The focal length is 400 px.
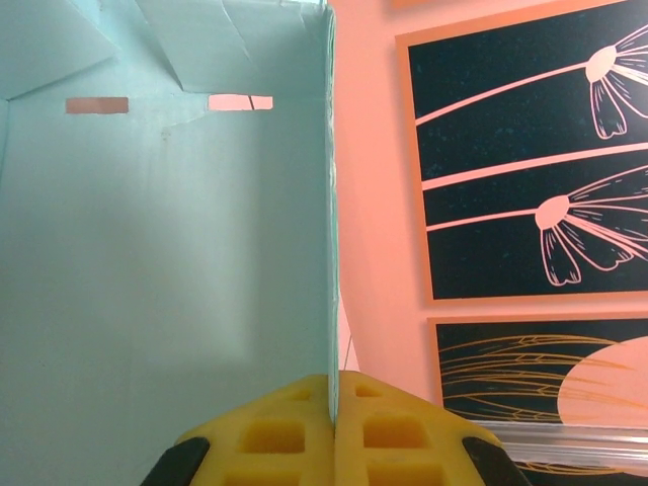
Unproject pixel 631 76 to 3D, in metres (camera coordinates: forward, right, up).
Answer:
(0.355, 0.276, 0.153)

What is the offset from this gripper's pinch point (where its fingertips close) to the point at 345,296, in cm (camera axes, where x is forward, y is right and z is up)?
(45.2, 2.8, -3.2)

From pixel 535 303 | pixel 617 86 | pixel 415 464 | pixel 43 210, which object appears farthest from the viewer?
pixel 535 303

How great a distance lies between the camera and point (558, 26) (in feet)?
1.135

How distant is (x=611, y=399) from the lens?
0.562 metres

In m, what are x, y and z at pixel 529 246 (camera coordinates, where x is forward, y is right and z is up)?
(0.462, 0.238, 0.001)

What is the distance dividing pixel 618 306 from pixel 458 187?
254 millimetres

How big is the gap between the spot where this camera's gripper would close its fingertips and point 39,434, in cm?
8.2

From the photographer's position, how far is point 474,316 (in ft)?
1.736

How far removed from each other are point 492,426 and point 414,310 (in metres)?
0.263

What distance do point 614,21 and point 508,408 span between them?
0.520 meters

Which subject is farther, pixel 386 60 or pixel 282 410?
pixel 386 60

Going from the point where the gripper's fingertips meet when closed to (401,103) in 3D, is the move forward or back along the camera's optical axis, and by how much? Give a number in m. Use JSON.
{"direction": "forward", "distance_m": 0.310}

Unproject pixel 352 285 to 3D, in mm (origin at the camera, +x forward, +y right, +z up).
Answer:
(532, 39, -50)

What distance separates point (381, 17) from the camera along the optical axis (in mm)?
366

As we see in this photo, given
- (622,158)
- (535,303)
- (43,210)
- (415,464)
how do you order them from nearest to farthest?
(415,464) → (43,210) → (622,158) → (535,303)

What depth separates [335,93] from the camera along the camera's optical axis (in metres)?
0.413

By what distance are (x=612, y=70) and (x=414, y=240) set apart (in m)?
0.248

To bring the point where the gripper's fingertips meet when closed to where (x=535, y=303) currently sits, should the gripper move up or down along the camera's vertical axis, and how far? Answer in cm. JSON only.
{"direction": "down", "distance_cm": 3.6}

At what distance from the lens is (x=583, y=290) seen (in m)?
0.478

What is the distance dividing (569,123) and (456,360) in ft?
1.139

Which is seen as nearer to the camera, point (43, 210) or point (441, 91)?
point (43, 210)

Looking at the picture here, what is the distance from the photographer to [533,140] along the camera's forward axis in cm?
39.9

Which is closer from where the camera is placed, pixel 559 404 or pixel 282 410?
pixel 282 410

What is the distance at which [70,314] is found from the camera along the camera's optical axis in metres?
0.110

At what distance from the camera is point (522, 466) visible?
599 millimetres

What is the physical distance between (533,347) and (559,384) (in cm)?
8.3
